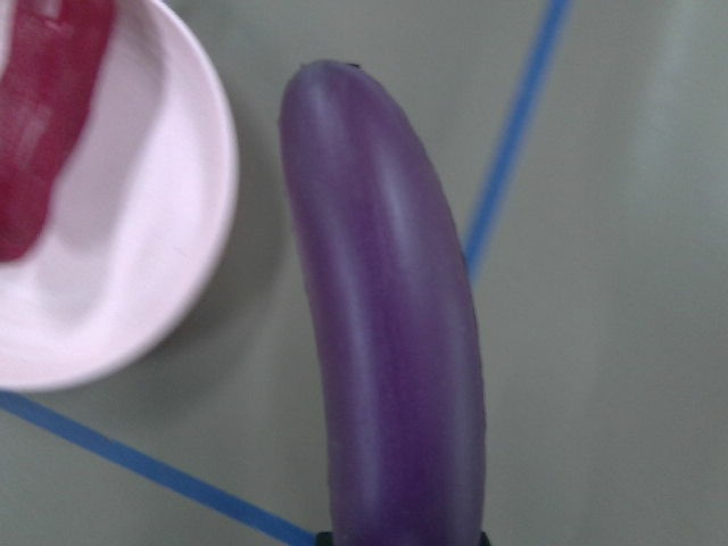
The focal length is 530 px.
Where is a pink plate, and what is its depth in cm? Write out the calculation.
Location: (127, 253)
Opposite edges: (52, 388), (204, 52)
Span in pixels = sqrt((204 - 52)^2 + (388 - 52)^2) = 369 px
True span: about 17.1 cm
Depth = focal length * true span / span in pixels = 530 * 17.1 / 369 = 24.6 cm
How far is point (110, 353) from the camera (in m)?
0.251
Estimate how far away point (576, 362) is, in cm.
25.0
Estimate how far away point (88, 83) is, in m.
0.245
